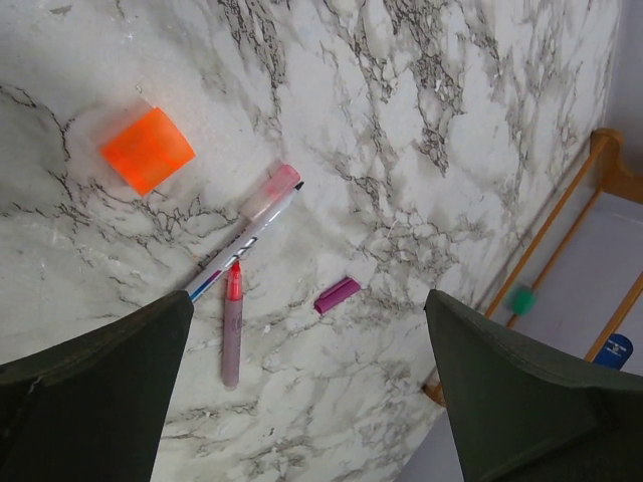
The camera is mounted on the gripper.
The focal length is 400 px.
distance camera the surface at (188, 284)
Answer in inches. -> 8.8 inches
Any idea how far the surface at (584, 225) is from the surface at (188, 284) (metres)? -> 0.839 metres
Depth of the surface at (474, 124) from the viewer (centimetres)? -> 35.9 centimetres
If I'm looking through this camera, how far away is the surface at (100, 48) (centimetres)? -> 14.9 centimetres
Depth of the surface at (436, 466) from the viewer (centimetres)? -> 78.7 centimetres
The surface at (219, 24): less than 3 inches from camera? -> No
